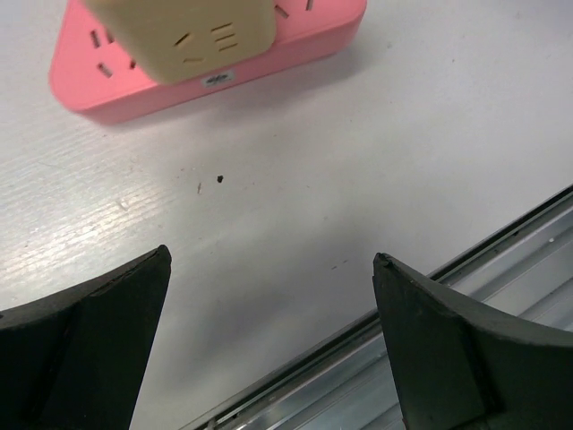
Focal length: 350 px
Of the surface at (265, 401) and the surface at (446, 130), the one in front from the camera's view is the surface at (265, 401).
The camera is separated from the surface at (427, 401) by 92 mm.
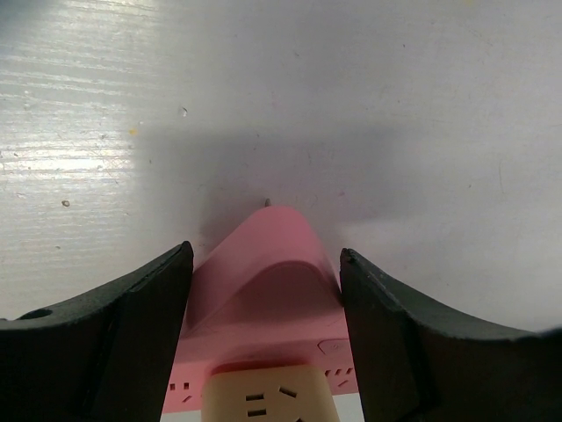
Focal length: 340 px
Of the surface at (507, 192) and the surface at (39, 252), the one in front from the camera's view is the surface at (39, 252).
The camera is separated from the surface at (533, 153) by 180 mm.
